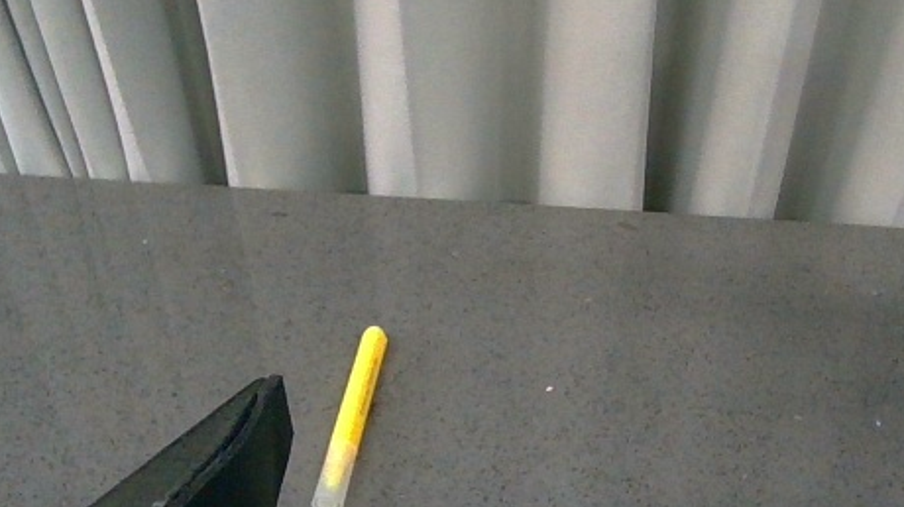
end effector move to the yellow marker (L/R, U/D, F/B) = left 104 mm; down 230 mm; forward 241 mm
